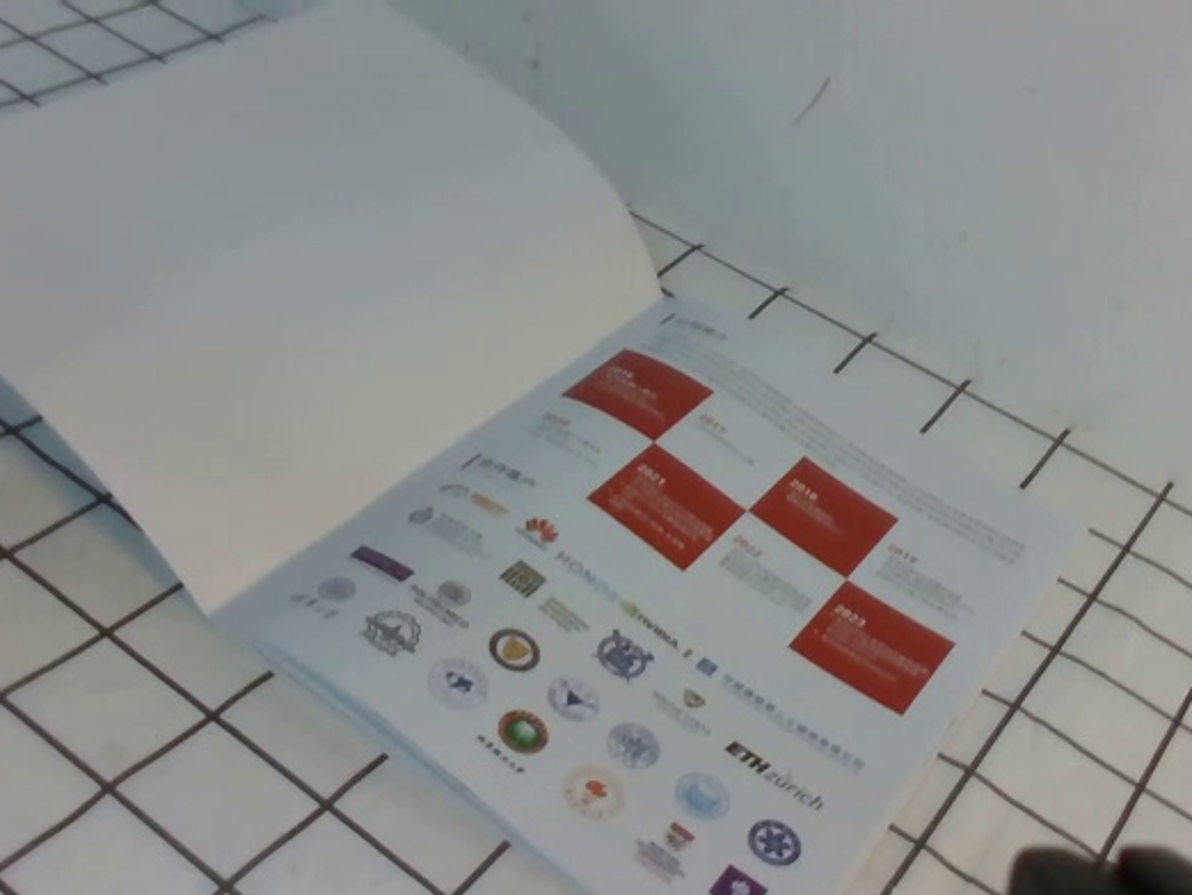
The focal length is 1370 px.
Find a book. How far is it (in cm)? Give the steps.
Position in the image: (673, 621)
Opposite edges: (41, 110), (912, 780)
Apparent size = √((912 - 41)² + (780 - 110)²) = 1099 px
Actual size ≈ 40.7 cm
Depth = focal length · actual size / apparent size = 1370 · 40.7 / 1099 = 50.7 cm
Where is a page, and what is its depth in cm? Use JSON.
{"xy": [264, 275], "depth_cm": 51.9}
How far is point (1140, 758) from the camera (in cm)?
49.2
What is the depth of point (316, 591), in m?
0.46
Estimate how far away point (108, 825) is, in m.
0.39
